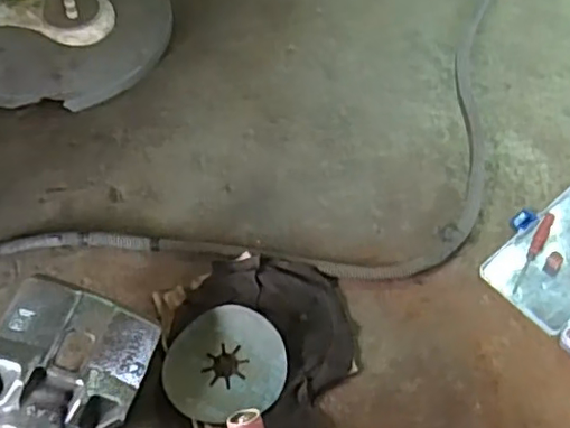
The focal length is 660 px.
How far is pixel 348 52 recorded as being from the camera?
839 mm

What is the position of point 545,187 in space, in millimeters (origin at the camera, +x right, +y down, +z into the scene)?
(292, -30, 716)

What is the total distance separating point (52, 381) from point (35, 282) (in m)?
0.08

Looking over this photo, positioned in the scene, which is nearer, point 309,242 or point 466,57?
point 309,242

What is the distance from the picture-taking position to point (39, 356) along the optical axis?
0.54 meters

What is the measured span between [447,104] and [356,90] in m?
0.11

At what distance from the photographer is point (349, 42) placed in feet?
2.78

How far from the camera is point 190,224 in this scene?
704 mm

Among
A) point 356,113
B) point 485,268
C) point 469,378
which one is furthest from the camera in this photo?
point 356,113

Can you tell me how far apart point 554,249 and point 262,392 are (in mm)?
325

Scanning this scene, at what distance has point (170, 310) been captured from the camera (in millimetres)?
643

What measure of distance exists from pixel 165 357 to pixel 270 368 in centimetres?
9.8

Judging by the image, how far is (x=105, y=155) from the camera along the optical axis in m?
0.76

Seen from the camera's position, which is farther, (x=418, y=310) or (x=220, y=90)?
(x=220, y=90)

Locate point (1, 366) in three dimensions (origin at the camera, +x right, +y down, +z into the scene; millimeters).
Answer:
(-219, 119, 532)

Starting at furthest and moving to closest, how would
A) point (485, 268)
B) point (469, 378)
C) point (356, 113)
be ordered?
1. point (356, 113)
2. point (485, 268)
3. point (469, 378)

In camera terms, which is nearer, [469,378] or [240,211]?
[469,378]

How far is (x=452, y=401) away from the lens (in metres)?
0.59

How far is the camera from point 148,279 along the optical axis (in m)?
0.67

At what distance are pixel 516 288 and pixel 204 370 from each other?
12.33 inches

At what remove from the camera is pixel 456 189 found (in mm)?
714

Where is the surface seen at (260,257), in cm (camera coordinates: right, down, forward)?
(-2.4, 4.2, 64.9)

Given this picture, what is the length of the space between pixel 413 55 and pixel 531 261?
1.057 ft
